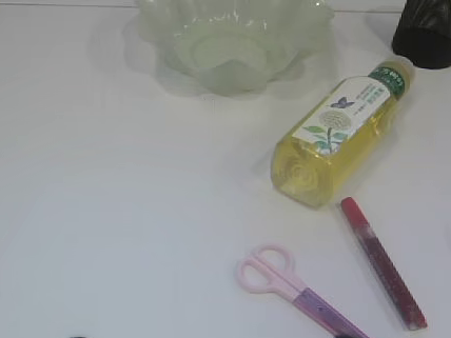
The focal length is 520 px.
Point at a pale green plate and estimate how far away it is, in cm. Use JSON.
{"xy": [232, 42], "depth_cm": 62.8}
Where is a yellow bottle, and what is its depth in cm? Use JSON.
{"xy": [336, 125], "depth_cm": 44.4}
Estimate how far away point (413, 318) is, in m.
0.388
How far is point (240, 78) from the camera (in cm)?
54.2
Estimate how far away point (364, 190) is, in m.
0.484
